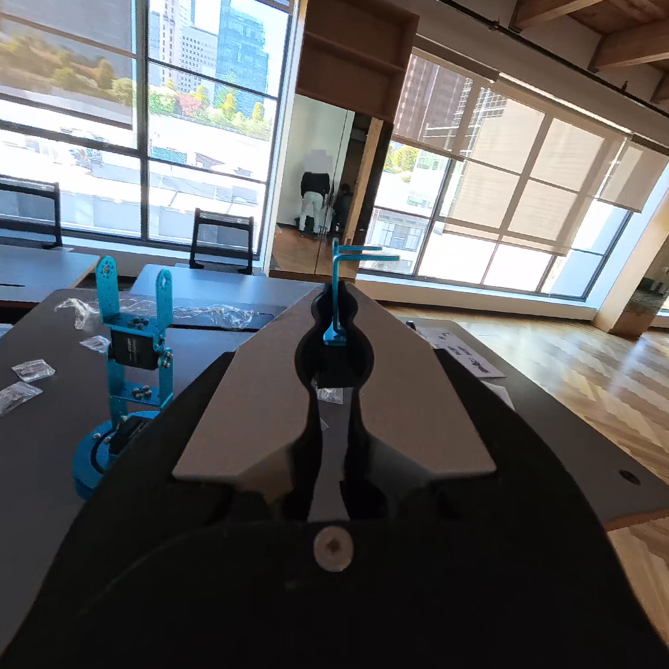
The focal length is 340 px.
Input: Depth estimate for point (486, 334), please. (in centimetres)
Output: The camera is 428.0 centimetres from point (486, 334).
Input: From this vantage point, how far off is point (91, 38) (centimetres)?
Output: Around 262.4 centimetres.
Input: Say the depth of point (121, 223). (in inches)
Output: Maybe 132.9 inches.
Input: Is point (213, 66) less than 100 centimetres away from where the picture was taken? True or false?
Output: false
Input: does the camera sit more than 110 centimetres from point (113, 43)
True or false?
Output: true
